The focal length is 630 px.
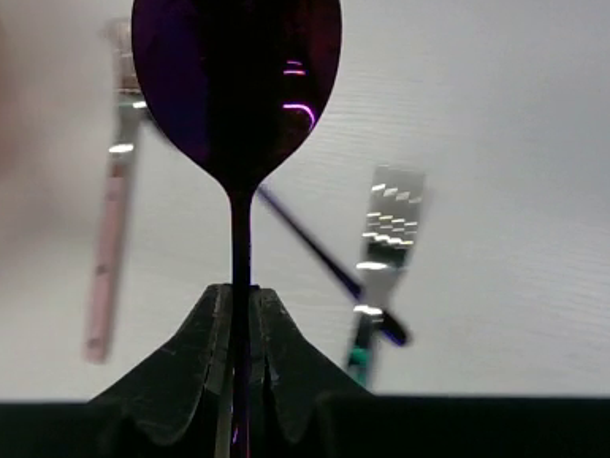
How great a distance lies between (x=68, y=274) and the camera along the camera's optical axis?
0.380m

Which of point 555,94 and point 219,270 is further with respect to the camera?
point 219,270

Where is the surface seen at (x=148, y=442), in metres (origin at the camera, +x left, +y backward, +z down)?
(0.010, -0.041, 0.014)

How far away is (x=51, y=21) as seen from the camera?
1.298ft

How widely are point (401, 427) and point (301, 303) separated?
0.316m

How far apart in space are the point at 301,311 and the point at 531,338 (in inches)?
4.59

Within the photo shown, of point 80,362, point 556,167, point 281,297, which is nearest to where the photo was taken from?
point 556,167

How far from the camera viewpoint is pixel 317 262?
1.138 ft

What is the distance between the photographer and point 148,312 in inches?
14.48

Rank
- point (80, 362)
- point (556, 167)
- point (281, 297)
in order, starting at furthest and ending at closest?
1. point (80, 362)
2. point (281, 297)
3. point (556, 167)

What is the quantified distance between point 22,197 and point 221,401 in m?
0.360

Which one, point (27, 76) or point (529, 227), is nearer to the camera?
point (529, 227)

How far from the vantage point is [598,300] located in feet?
1.038

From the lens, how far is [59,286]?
1.251ft

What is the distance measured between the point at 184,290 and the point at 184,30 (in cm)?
26.2

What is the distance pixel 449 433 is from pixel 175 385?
0.058 m

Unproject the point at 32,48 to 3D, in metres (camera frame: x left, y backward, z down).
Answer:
(0.182, -0.398, -0.121)

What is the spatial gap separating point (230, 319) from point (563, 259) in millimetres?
247

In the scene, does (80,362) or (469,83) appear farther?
(80,362)

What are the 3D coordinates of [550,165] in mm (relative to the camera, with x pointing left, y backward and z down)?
(-122, -325, -32)

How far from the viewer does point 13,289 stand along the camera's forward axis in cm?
38.9

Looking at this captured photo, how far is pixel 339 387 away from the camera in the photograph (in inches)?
3.34

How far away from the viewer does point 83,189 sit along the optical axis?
0.382 meters
